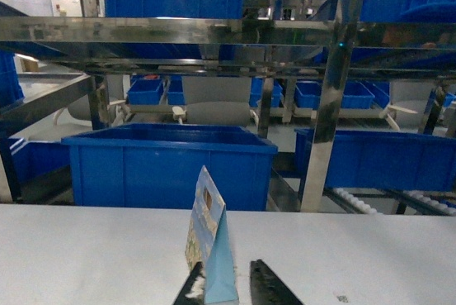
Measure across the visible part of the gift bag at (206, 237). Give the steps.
True size ≈ 17.4 cm
Edges: (198, 179), (215, 301)
Size in the image = √((215 - 198)² + (301 - 179)²) = 123 px
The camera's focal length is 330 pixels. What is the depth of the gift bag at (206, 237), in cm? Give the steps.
Distance from the camera = focal length · true size / size in the image = 330 · 17.4 / 123 = 46.7 cm
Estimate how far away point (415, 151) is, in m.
1.039
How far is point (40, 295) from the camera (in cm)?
46.2
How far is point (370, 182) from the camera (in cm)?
108.0
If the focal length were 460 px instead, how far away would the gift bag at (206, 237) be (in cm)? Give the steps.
Distance from the camera = focal length · true size / size in the image = 460 · 17.4 / 123 = 65.1 cm
